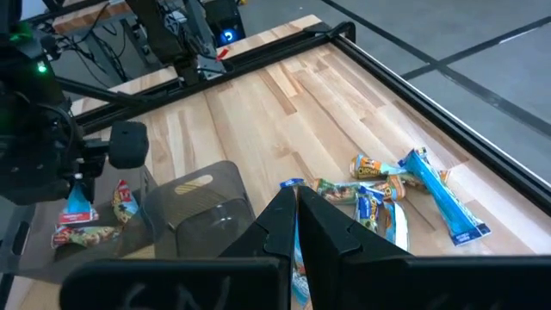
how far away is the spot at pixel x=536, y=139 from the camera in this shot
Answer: 1391 millimeters.
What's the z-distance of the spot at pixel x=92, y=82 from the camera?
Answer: 1698 millimeters.
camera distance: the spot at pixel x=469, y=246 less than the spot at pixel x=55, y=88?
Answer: No.
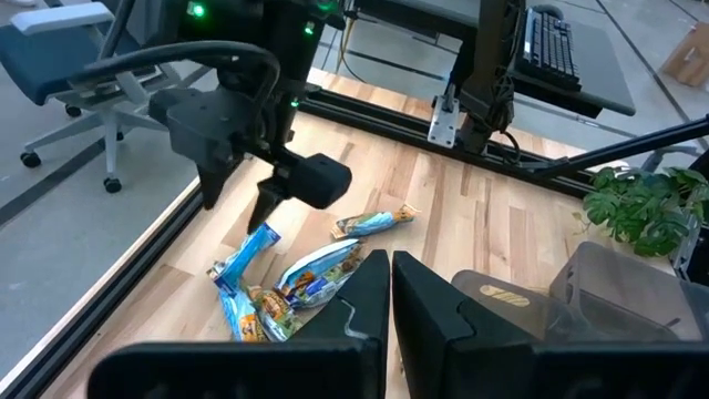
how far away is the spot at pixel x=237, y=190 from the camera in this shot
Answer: 539 millimeters.
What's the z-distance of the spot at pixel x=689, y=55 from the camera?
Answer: 3160 millimeters.
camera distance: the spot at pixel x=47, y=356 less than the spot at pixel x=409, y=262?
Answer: No.
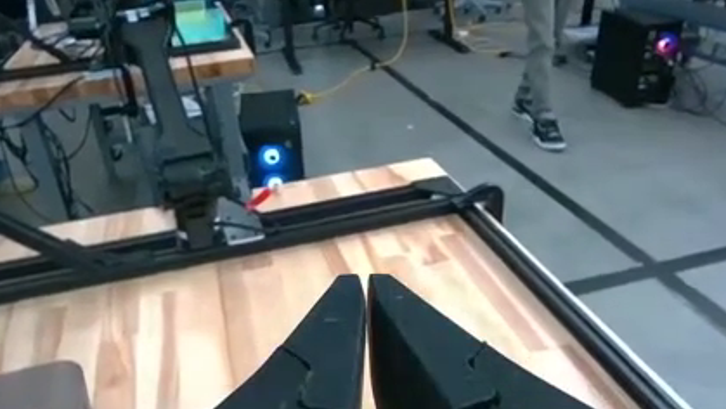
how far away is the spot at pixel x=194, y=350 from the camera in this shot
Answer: 598 millimeters.
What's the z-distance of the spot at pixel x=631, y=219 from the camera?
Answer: 2401 millimeters.
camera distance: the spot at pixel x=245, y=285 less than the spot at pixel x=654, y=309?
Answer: Yes.
